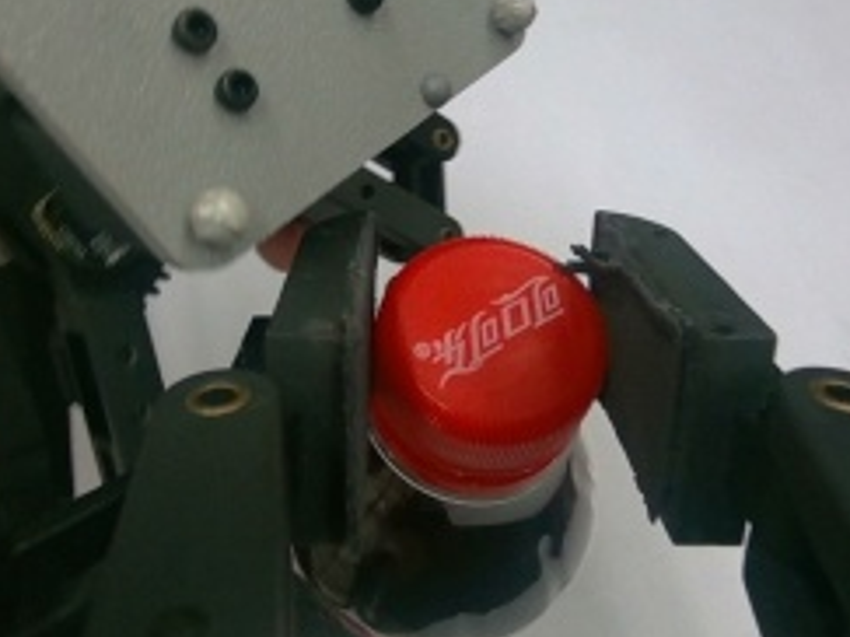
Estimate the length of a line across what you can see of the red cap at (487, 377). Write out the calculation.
Physical size ≈ 3.8 cm
Endpoints: (487, 239), (487, 495)
Size in the image = 495 - 239 = 256 px
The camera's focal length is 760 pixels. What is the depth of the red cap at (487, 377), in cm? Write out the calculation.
Distance from the camera = focal length × physical size / size in the image = 760 × 3.8 / 256 = 11.3 cm
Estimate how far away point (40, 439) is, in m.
0.094
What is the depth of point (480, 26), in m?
0.081
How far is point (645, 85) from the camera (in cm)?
38.9
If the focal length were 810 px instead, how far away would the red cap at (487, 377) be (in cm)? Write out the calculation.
Distance from the camera = focal length × physical size / size in the image = 810 × 3.8 / 256 = 12.0 cm
